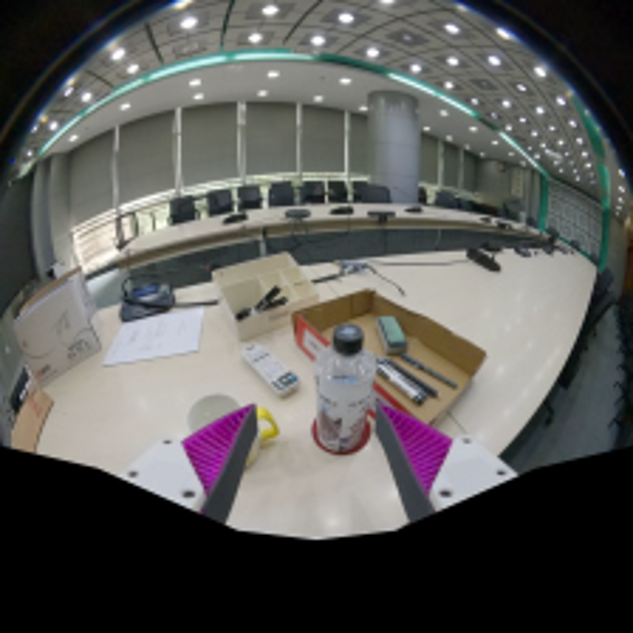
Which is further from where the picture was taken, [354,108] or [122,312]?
[354,108]

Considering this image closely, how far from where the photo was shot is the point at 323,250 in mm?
2355

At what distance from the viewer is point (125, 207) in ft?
10.885

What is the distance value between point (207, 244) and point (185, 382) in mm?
1505

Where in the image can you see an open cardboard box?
(368, 332)

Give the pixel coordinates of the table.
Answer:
(538, 354)

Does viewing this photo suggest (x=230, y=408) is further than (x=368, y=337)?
No

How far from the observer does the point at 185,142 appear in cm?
338.1

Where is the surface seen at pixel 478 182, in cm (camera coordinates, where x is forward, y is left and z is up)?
(678.4, -611.5, 505.1)

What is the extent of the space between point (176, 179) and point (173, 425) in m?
5.090

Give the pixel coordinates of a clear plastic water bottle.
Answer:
[343,391]

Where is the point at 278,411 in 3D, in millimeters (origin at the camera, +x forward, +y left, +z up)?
(379, 65, -157)

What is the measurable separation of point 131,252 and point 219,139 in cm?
387.9

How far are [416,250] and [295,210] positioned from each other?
6.422ft

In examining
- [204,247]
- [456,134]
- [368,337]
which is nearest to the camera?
[368,337]

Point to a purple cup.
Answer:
[224, 425]

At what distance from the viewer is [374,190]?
3239 mm

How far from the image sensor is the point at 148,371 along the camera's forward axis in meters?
0.436

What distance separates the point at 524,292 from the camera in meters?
0.780

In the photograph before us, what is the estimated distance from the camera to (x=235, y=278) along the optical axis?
1.984 ft

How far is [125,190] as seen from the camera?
3139mm
